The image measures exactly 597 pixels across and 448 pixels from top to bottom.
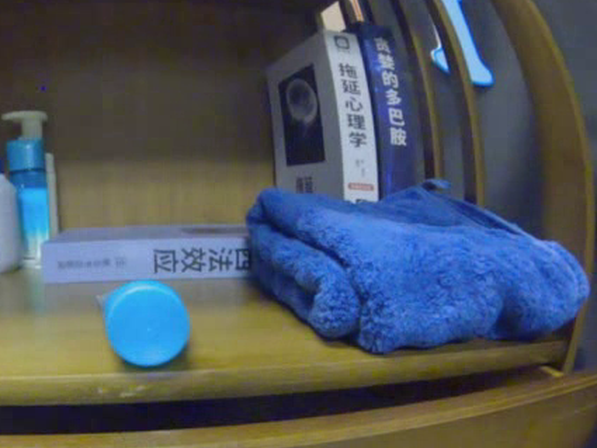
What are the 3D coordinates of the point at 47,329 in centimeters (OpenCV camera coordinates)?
(-12.2, 5.7, 19.5)

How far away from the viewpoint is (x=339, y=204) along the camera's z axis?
12.09 inches

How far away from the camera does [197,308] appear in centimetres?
25.2

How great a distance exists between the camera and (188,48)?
517 mm

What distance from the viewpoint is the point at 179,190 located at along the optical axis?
1.681 ft

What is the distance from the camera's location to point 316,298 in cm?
20.5

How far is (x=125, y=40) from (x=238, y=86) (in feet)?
0.474

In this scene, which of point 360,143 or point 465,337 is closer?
point 465,337

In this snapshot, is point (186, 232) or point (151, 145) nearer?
point (186, 232)

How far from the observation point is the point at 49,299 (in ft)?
0.843

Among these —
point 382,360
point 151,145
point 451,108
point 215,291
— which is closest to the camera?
point 382,360

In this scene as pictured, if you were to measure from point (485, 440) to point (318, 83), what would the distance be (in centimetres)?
35.4

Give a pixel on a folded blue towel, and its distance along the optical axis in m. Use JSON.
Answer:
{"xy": [410, 266], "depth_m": 0.198}

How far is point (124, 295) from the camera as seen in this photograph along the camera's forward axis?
0.150m

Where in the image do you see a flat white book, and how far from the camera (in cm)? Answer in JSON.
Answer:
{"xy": [143, 253], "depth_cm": 33.1}

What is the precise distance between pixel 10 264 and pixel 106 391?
284 millimetres

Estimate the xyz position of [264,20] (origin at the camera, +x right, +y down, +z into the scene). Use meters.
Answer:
(-0.011, -0.310, 0.556)

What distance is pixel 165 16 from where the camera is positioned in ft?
1.661

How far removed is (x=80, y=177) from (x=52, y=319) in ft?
0.985
